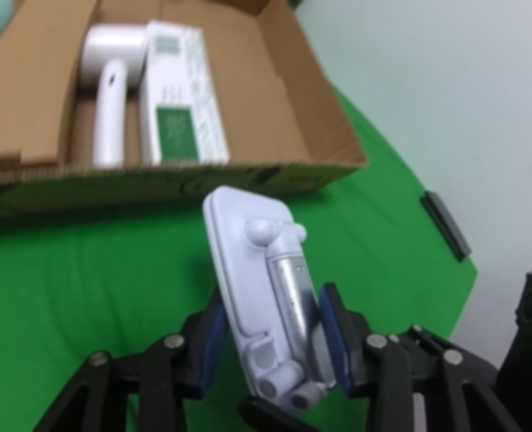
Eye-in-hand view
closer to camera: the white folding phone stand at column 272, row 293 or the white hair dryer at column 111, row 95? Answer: the white folding phone stand
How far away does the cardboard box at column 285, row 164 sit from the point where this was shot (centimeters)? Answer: 18.2 centimetres
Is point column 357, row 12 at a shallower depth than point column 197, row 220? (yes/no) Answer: no
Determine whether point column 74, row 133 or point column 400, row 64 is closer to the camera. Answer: point column 74, row 133
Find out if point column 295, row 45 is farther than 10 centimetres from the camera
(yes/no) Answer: yes
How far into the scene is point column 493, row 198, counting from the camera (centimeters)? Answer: 43.3 centimetres
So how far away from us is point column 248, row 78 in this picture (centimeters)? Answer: 29.2 centimetres
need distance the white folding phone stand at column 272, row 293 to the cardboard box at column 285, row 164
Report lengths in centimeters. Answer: 10.0 centimetres
